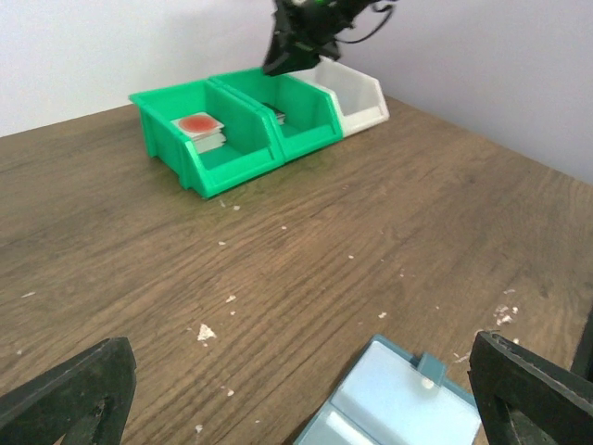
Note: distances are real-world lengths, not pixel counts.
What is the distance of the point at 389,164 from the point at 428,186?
71 mm

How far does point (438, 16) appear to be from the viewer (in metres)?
0.684

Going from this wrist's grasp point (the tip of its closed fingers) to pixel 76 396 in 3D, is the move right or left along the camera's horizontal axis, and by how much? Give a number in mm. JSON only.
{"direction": "left", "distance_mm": 45}

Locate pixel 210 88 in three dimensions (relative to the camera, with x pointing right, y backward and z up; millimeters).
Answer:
(-129, -520, 197)

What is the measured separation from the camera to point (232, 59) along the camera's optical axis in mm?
731

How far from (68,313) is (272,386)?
19.2cm

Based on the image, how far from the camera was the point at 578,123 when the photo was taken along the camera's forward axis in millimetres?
603

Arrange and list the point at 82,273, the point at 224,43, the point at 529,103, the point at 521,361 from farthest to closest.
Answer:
the point at 224,43, the point at 529,103, the point at 82,273, the point at 521,361

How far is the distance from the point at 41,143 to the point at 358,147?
0.466 meters

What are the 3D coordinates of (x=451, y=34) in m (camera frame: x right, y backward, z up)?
(0.287, -0.682, 0.362)

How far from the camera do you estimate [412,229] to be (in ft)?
1.494

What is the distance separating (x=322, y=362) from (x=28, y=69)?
545 millimetres

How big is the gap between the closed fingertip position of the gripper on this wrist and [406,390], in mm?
225

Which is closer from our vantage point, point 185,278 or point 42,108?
point 185,278

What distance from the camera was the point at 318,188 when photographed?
497mm

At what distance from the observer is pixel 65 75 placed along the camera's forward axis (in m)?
0.527

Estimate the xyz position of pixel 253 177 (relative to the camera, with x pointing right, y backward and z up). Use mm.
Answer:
(-60, -462, 61)

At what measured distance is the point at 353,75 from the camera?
2.044 ft

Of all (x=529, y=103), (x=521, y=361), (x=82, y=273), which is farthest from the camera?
(x=529, y=103)

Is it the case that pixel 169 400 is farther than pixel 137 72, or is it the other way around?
pixel 137 72

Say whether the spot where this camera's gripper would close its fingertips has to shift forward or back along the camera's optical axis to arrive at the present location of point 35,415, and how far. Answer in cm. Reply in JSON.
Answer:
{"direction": "back", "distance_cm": 3.3}

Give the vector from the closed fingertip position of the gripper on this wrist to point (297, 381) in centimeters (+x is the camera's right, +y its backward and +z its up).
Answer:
(-0.3, -20.2, -9.3)

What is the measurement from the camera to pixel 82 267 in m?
0.357

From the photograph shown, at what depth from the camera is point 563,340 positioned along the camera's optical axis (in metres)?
0.356

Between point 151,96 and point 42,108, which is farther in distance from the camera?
point 42,108

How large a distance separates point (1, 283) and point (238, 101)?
1.089ft

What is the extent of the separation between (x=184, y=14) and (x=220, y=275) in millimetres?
490
